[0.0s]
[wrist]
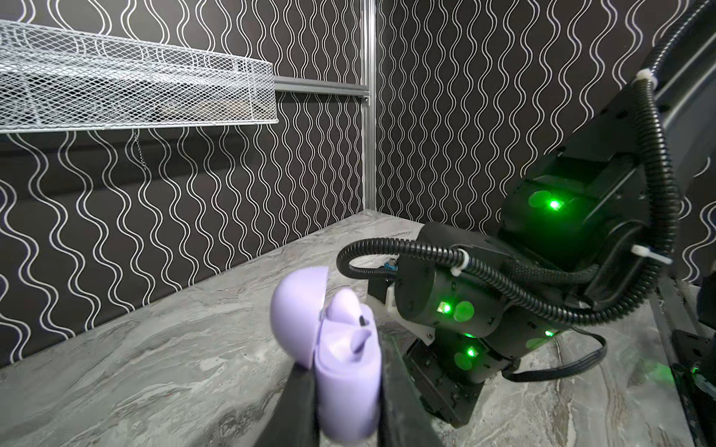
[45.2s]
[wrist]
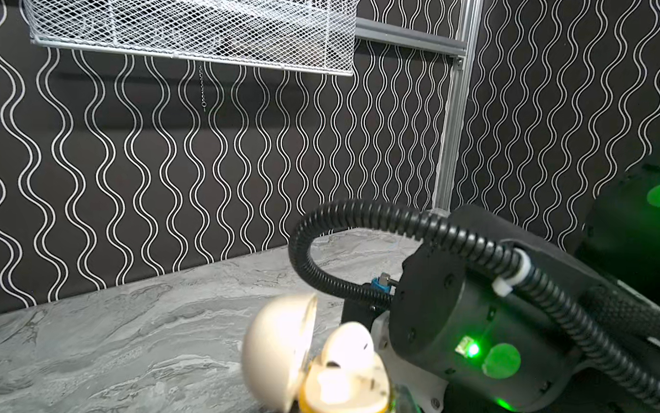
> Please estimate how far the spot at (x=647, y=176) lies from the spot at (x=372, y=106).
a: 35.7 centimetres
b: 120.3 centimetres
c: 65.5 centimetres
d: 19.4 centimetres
c
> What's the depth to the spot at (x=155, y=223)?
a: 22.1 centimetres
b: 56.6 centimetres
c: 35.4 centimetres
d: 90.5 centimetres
b
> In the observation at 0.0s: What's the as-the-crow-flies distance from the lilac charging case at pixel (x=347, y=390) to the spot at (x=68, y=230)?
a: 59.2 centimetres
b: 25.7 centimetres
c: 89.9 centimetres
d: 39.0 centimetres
a
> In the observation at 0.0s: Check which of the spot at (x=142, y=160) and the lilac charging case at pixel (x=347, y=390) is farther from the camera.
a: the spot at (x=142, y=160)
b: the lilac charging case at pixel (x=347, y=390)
a
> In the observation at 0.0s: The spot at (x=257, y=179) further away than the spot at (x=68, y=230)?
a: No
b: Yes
b
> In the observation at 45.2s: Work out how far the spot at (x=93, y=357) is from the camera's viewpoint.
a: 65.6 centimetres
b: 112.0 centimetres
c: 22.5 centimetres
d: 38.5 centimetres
d
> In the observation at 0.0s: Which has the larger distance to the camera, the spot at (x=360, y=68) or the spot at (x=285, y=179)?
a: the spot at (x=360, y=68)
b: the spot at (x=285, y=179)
a
